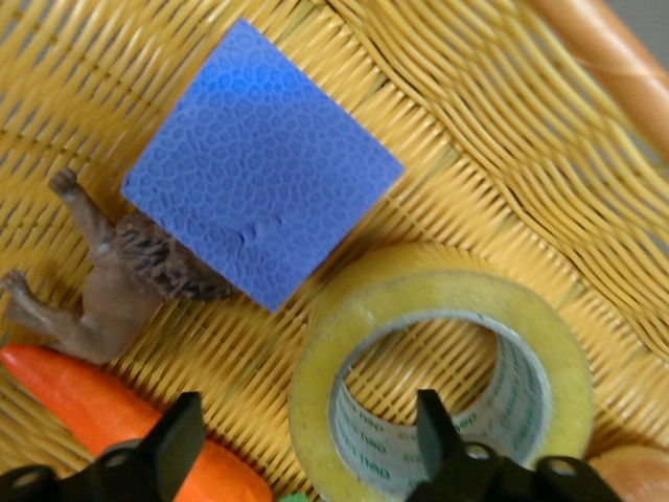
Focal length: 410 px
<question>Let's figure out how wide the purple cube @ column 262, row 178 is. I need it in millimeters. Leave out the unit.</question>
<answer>58</answer>
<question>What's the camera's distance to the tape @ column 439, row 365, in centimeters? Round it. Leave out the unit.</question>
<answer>19</answer>
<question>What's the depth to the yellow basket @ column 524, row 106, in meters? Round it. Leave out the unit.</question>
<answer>0.13</answer>
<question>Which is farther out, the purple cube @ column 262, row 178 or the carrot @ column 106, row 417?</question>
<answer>carrot</answer>
